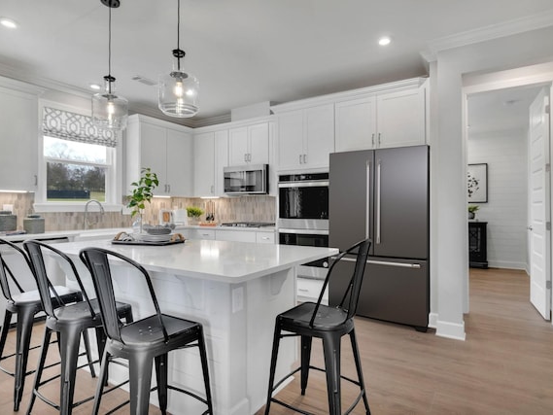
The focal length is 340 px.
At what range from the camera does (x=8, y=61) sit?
12.2ft

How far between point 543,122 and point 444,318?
7.51ft

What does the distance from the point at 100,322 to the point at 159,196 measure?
3.72 m

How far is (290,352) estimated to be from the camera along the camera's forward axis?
236cm

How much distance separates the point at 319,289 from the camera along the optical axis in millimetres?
3992

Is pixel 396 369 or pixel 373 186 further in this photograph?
pixel 373 186

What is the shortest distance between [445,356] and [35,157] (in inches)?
180

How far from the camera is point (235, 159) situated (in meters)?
5.14

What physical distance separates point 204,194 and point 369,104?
2942mm

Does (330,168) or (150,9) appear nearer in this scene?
(150,9)

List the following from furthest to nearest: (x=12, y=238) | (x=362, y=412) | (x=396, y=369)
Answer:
(x=12, y=238) → (x=396, y=369) → (x=362, y=412)

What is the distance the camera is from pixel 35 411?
2063 millimetres

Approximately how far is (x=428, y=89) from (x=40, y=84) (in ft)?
14.5

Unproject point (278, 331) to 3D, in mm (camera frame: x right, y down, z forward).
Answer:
(11, 640, 1770)

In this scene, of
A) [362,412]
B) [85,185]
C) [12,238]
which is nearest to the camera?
[362,412]

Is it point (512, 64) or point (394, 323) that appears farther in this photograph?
point (394, 323)

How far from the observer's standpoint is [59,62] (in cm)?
371

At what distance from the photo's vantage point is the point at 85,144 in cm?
468

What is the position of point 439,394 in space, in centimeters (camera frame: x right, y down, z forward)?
(105, 120, 218)

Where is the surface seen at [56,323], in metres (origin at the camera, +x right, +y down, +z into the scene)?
(-1.13, 0.59, 1.80)

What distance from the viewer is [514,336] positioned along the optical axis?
3.10 meters

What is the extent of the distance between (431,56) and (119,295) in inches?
135

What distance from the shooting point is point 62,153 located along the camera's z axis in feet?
14.4
